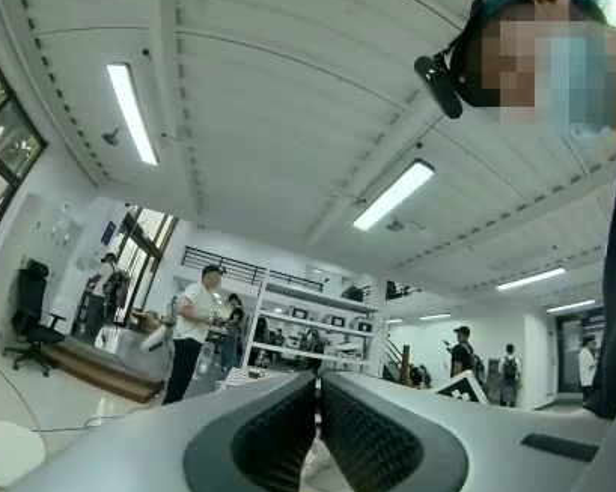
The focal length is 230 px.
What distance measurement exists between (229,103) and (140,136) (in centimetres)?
96.1

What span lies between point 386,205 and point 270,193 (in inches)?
65.97

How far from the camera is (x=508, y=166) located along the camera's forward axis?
1836 mm

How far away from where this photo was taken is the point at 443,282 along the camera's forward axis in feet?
15.387

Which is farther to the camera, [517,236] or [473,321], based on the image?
[473,321]

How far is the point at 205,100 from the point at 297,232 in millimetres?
2640

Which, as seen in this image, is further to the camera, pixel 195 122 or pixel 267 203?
pixel 267 203

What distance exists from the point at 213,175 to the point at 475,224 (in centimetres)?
380.5

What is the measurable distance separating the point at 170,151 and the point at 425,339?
701.5 cm

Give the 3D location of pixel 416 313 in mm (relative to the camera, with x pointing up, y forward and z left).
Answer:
(-1806, 5564, -2922)

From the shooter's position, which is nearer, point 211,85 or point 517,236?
point 211,85

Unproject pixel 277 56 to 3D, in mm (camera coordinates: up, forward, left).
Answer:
(1488, 1518, 249)

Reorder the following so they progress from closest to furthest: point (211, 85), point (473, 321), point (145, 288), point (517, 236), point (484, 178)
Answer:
point (211, 85), point (484, 178), point (517, 236), point (473, 321), point (145, 288)

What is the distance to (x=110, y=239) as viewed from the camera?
432.0cm

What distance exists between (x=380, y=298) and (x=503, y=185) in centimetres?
293.7

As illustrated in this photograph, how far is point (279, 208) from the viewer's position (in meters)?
3.555

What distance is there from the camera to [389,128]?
1919 millimetres

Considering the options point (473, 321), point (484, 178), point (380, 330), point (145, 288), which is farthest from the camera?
point (145, 288)

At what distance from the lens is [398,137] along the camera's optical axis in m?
1.773

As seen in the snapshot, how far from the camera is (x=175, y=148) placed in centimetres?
236.6

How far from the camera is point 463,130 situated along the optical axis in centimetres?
170.1

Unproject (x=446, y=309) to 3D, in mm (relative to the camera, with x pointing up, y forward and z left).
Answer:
(-1569, 5044, -3513)

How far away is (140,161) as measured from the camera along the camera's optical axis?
116.75 inches
